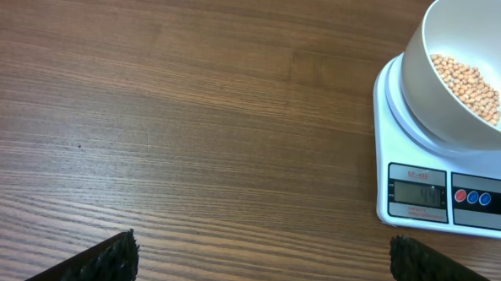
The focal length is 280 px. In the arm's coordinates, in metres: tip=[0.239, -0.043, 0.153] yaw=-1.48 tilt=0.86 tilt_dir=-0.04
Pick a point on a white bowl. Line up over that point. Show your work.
White bowl: at (479, 30)
Going straight down, the gripper lands at: (243, 259)
Offset right in the picture ≈ 0.248 m
Offset up in the picture ≈ 0.238 m
Picture right, in the arm's axes = (cos(yaw), sin(yaw)) = (cos(-1.48), sin(-1.48)) = (0.091, -0.996)
Picture up, in the arm's axes = (-sin(yaw), cos(yaw)) = (0.996, 0.091)
Move = offset right * picture right + offset up * picture up = 0.248 * (0.091, -0.996) + 0.238 * (0.996, 0.091) = (0.260, -0.225) m
Target = tip + move = (0.239, -0.043) + (0.260, -0.225) = (0.499, -0.268) m
Length of the move = sqrt(0.260^2 + (-0.225)^2) = 0.344 m
Already lined up (within 0.02 m)? 0.344 >= 0.02, so no
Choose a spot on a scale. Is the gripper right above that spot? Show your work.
Scale: at (443, 185)
Going straight down, the gripper lands at: (243, 259)
Offset right in the picture ≈ 0.205 m
Offset up in the picture ≈ 0.074 m
Picture right, in the arm's axes = (cos(yaw), sin(yaw)) = (cos(-1.48), sin(-1.48)) = (0.091, -0.996)
Picture up, in the arm's axes = (-sin(yaw), cos(yaw)) = (0.996, 0.091)
Move = offset right * picture right + offset up * picture up = 0.205 * (0.091, -0.996) + 0.074 * (0.996, 0.091) = (0.092, -0.197) m
Target = tip + move = (0.239, -0.043) + (0.092, -0.197) = (0.331, -0.240) m
Length of the move = sqrt(0.092^2 + (-0.197)^2) = 0.217 m
Lined up (within 0.02 m)? 0.217 >= 0.02, so no
